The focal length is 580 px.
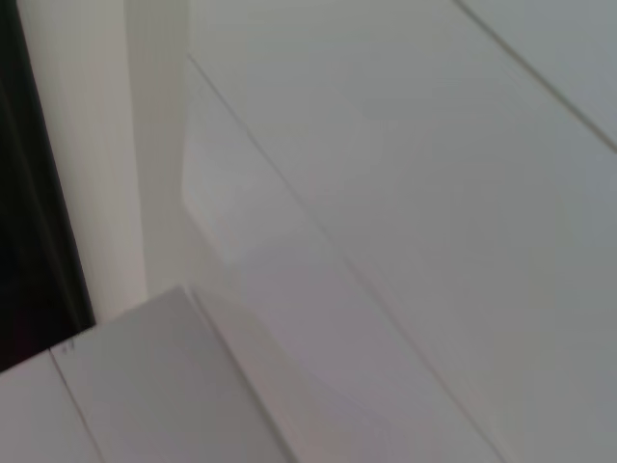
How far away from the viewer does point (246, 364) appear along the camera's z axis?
120.1 centimetres

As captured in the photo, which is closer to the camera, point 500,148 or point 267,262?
point 500,148

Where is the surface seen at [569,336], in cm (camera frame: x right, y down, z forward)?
(20.0, 8.1, 46.4)

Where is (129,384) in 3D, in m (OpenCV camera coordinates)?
(-0.399, 0.325, 1.266)

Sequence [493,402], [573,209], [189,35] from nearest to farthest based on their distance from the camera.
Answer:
[573,209]
[493,402]
[189,35]

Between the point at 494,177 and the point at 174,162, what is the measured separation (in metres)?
0.72

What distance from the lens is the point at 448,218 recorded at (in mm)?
522

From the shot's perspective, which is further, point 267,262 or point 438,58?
point 267,262

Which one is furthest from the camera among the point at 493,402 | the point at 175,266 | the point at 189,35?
the point at 175,266

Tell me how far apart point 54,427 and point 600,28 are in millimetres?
1224

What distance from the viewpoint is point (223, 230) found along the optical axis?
99.2 centimetres

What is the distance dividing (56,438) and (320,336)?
0.69m

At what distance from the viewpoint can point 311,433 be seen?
3.414 feet

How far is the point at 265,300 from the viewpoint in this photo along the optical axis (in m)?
0.97

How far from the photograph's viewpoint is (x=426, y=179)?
0.52 metres

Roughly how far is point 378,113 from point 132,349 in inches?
38.07

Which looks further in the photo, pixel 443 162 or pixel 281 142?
pixel 281 142

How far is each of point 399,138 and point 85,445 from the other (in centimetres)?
99.9

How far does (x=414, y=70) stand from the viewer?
19.00 inches

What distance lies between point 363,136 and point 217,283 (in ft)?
2.09

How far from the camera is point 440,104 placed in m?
0.47

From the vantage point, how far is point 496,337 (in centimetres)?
53.5

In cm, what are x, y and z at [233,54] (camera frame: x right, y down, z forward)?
(-9.9, -21.8, 71.4)
